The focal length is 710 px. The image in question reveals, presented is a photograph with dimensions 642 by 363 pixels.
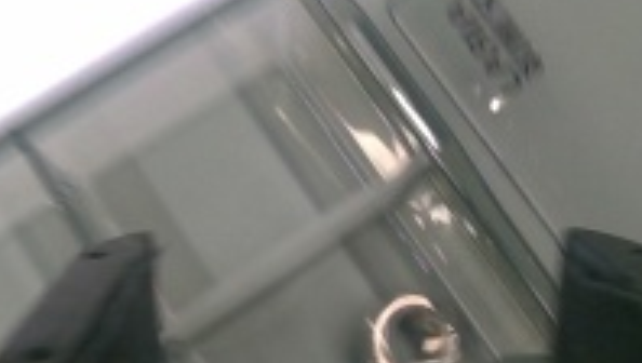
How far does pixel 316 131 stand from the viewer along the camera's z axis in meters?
0.178

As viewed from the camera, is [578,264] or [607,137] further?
[607,137]

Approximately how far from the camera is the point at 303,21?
18.6cm

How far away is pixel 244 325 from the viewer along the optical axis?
0.542 feet

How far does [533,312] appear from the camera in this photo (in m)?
0.172

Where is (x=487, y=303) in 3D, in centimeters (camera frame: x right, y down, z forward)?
(4.1, 3.0, 17.2)

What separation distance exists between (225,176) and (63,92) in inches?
1.81

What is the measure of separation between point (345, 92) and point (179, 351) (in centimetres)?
7.6

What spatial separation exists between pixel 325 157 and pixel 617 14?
3.27 inches

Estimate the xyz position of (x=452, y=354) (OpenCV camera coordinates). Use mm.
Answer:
(31, 42, 168)

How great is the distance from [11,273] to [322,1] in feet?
0.317

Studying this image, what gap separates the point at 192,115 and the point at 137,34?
0.086 ft

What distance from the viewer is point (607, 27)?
0.184 meters

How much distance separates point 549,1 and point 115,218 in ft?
0.395

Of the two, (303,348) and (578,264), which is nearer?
(578,264)

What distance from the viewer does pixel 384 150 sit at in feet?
0.584

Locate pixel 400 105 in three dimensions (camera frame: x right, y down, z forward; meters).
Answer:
(0.019, -0.018, 0.174)

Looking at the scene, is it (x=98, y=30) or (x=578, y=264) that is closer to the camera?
(x=578, y=264)

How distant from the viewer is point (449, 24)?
0.567 ft

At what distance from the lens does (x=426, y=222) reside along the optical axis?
0.175 m

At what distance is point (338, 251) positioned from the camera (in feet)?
0.563
